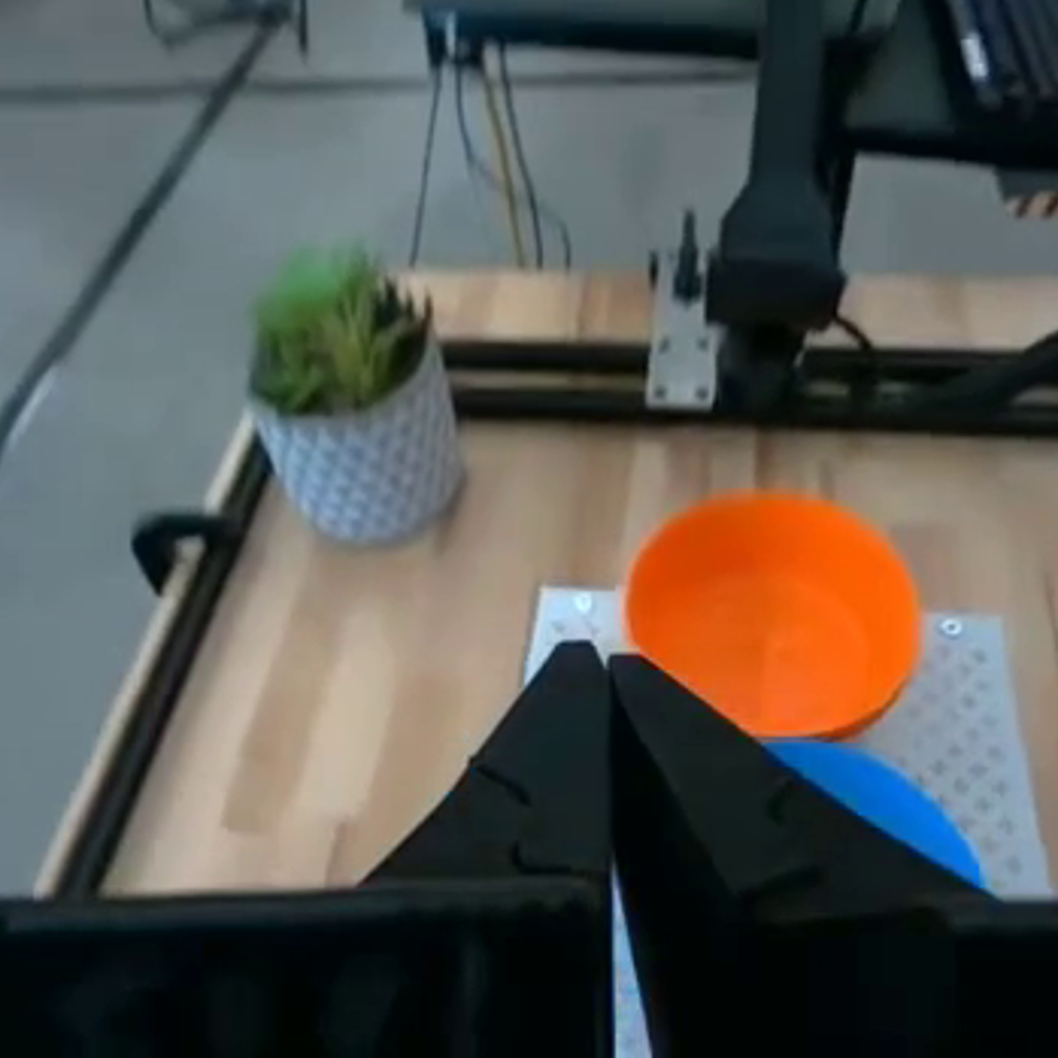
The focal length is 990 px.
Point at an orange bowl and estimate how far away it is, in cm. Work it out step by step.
Location: (771, 589)
Edge pixels: (668, 524), (896, 695)
Size in pixels = √((896 - 668)² + (695 - 524)²) = 285 px
True size ≈ 11.8 cm
Distance from the camera = focal length · true size / size in pixels = 990 · 11.8 / 285 = 41.0 cm
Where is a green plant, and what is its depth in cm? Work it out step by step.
Location: (341, 328)
Edge pixels: (256, 331), (425, 331)
Size in pixels = 425 - 256 = 169 px
True size ≈ 10.6 cm
Distance from the camera = focal length · true size / size in pixels = 990 · 10.6 / 169 = 62.1 cm
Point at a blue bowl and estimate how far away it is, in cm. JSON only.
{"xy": [892, 801], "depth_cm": 34.4}
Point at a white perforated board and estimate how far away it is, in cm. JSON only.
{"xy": [947, 738], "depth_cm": 41.9}
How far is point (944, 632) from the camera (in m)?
0.45
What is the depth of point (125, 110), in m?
3.08
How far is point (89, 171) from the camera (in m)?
2.86
